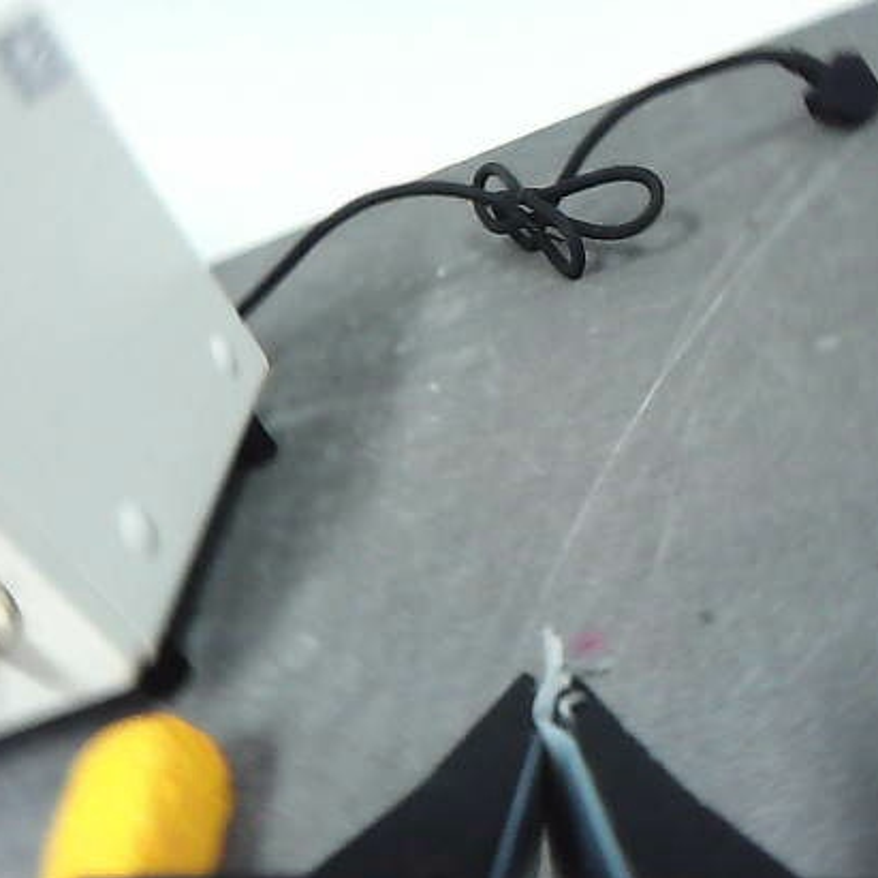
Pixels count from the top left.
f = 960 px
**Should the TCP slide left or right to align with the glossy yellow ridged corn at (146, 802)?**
left

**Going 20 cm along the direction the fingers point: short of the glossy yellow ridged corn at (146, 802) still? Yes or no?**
No.

